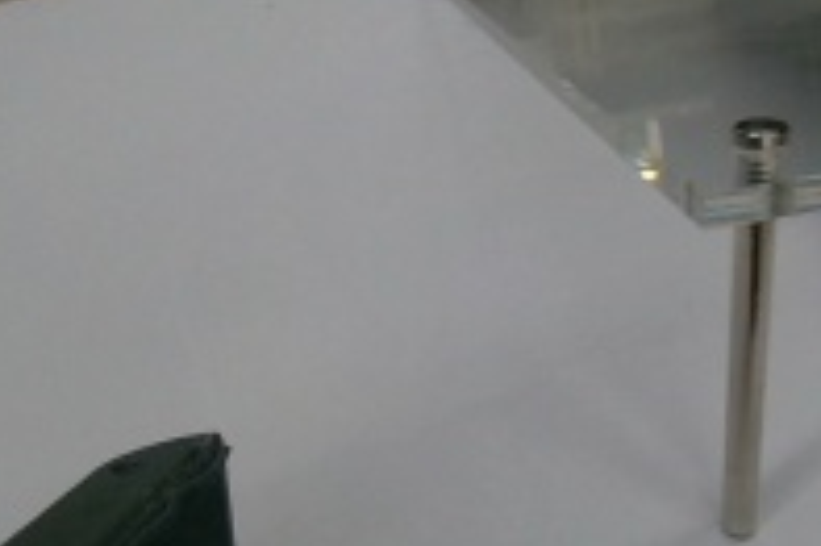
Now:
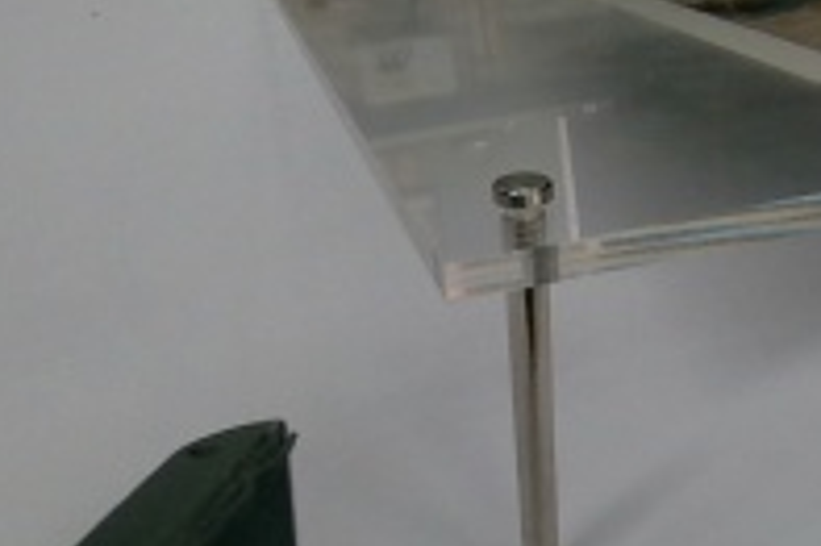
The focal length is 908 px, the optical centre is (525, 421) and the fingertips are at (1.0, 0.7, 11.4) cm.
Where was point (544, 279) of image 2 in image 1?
[779, 213]
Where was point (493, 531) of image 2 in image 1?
[691, 468]
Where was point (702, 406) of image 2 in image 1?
out of view
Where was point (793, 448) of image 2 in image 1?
out of view
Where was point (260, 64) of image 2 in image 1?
[432, 49]
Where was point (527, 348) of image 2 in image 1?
[750, 283]
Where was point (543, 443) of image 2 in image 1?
[757, 377]
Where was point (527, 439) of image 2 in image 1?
[741, 373]
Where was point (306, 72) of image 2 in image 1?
[492, 51]
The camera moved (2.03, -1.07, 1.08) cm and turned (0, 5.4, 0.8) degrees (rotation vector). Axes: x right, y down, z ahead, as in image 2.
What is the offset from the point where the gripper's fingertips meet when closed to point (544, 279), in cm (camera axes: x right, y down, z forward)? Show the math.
In image 1: (779, 213)
Lens distortion: small
Corrected for the turn = (779, 213) rotated by (0, -5.4, -0.8) degrees = (686, 215)
Parallax in x = 686 - 544 = 142 px
Pixels from centre = 686 - 525 = 161 px
Depth = (focal length * move right - pixels from centre * move ahead) / parallax = (908 * 2.03 - 161 * 1.08) / 142 = (1843.24 - 173.88) / 142 = 1669.36 / 142 = 11.8 cm
Right of the camera = (x - centre x) * depth / focal length = (544 - 525) * 11.8 / 908 = 0.2 cm
Down from the camera = (y - centre y) * depth / focal length = (279 - 421) * 11.8 / 908 = -1.8 cm
Offset = (right, down, depth) - fingertips = (0.2, -1.8, 11.8) - (1.0, 0.7, 11.4) = (-0.8, -2.5, 0.4) cm
Would the fingertips close on that exact spot? no
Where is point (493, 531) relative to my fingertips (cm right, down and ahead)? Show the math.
In image 1: (691, 468)
Lens distortion: small
Corrected for the turn = (691, 468) rotated by (0, -5.4, -0.8) degrees = (604, 466)
Parallax in x = 604 - 493 = 111 px
Pixels from centre = 604 - 525 = 79 px
Depth = (focal length * move right - pixels from centre * move ahead) / parallax = (908 * 2.03 - 79 * 1.08) / 111 = (1843.24 - 85.32) / 111 = 1757.92 / 111 = 15.8 cm
Right of the camera = (x - centre x) * depth / focal length = (493 - 525) * 15.8 / 908 = -0.6 cm
Down from the camera = (y - centre y) * depth / focal length = (531 - 421) * 15.8 / 908 = 1.9 cm
Offset = (right, down, depth) - fingertips = (-0.6, 1.9, 15.8) - (1.0, 0.7, 11.4) = (-1.6, 1.2, 4.4) cm
Would the fingertips close on that exact spot? no
